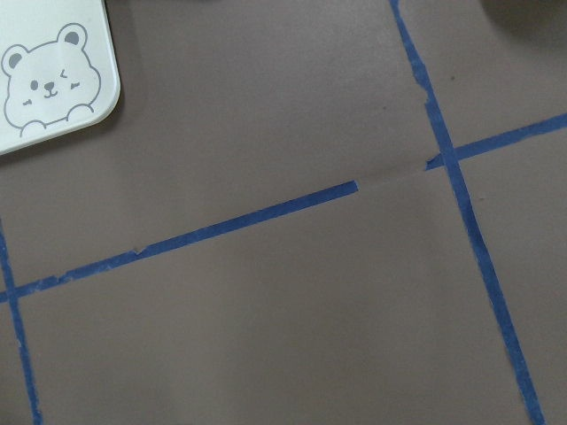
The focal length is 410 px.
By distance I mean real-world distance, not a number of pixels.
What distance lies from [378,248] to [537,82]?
170mm

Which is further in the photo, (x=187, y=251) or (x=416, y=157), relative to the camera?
(x=187, y=251)

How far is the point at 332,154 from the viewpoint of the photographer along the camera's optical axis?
0.33 metres

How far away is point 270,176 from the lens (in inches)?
13.23

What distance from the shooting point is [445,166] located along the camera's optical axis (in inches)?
12.28

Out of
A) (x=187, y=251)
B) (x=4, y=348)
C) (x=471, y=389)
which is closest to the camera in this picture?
(x=471, y=389)

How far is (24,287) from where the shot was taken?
1.216ft

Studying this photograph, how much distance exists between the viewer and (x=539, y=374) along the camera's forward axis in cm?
29.1

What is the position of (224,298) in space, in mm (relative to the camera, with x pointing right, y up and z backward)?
(-49, -72, -336)

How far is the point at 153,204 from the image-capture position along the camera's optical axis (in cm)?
35.3

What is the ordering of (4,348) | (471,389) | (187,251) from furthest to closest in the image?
(4,348) > (187,251) > (471,389)

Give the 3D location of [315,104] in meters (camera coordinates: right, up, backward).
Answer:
(0.025, 0.087, -0.333)

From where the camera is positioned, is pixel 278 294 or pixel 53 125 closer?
pixel 278 294

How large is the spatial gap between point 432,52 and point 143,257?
11.40 inches

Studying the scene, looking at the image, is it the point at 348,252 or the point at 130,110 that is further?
the point at 130,110

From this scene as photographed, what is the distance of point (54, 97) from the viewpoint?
0.38 meters

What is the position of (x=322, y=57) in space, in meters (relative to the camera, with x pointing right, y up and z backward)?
(0.031, 0.125, -0.335)

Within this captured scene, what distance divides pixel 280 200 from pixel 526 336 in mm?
207

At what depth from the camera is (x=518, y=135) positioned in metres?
0.30

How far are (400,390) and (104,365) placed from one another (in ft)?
0.81

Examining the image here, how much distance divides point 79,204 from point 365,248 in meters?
0.25

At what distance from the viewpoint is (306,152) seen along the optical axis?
1.089 ft

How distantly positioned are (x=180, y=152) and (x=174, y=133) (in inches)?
0.71
